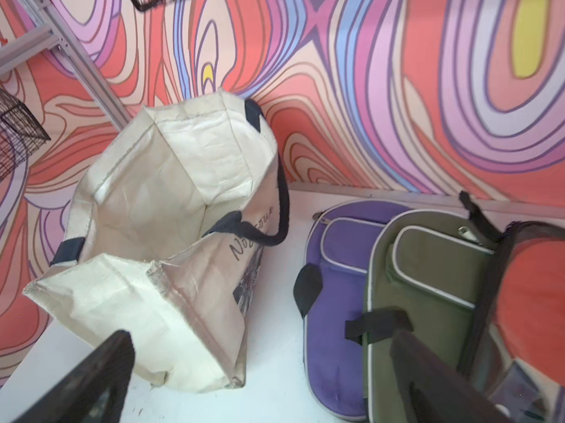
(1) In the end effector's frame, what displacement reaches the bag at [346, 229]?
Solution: 13.3 centimeters to the right; 16.1 centimeters down; 30.5 centimeters forward
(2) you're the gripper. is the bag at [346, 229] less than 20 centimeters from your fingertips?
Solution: No
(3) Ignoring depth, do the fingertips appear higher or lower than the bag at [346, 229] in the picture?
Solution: Lower
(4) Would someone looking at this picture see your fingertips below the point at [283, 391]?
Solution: No
